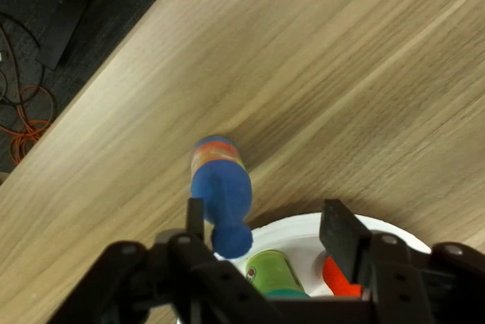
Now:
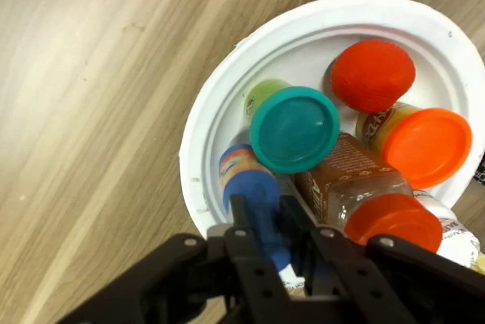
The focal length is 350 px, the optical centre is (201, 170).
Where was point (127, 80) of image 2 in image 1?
[152, 225]
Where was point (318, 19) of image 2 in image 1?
hidden
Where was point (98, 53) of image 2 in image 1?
[133, 202]
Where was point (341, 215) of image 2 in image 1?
out of view
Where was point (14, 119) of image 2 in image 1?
[45, 235]
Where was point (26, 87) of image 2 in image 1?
[64, 214]
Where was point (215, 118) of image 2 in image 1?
hidden
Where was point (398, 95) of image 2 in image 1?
hidden
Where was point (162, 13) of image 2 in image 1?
hidden
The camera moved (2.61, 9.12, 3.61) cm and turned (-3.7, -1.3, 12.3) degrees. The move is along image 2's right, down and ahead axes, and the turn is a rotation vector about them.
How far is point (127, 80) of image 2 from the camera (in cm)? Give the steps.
In image 1: (152, 225)
Lens distortion: small
With the camera's turn undone = (152, 225) rotated by (3.7, 1.3, -12.3) degrees = (171, 210)
Disparity in y = 210 - 80 = 130 px
Pixels from centre = 210 - 170 = 40 px
Depth = (focal length * move down - pixels from centre * move ahead) / disparity = (350 * 9.12 - 40 * 3.61) / 130 = (3192 - 144.4) / 130 = 3047.6 / 130 = 23.4 cm
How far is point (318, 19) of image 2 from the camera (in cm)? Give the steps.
In image 1: hidden, so can't triangulate
Depth: about 20.5 cm
